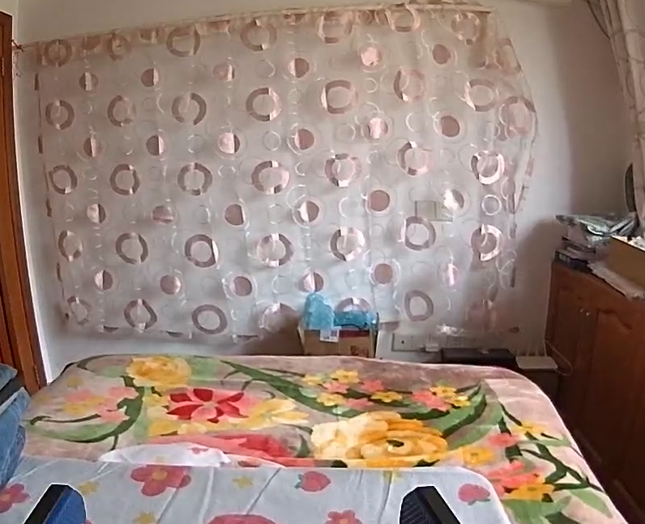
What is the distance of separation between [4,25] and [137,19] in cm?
63.7

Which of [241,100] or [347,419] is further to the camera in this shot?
[241,100]

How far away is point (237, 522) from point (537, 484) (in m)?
0.682

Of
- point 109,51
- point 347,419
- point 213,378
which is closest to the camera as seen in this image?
point 347,419

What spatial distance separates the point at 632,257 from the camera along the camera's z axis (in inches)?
61.51

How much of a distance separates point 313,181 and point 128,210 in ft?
2.652

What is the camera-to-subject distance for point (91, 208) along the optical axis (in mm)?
2101

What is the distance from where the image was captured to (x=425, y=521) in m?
0.098

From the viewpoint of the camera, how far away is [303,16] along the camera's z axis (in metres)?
1.966

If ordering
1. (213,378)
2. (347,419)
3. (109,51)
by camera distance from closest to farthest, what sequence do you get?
(347,419) → (213,378) → (109,51)

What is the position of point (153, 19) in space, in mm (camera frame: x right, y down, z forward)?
(-684, -1109, 1981)

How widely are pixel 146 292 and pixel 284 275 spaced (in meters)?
0.624

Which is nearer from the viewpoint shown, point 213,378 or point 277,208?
point 213,378

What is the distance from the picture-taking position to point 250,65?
200.0cm

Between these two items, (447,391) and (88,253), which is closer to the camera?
(447,391)

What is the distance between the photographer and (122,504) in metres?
0.421

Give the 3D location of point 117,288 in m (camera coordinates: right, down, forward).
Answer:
(-0.917, 0.102, 2.160)

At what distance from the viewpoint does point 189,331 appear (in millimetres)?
2178

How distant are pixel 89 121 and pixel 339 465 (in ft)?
6.021

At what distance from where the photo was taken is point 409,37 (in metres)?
1.966

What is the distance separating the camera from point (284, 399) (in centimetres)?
126.8

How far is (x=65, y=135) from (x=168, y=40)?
2.068ft

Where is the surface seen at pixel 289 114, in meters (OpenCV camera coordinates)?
(-0.118, -0.612, 2.036)
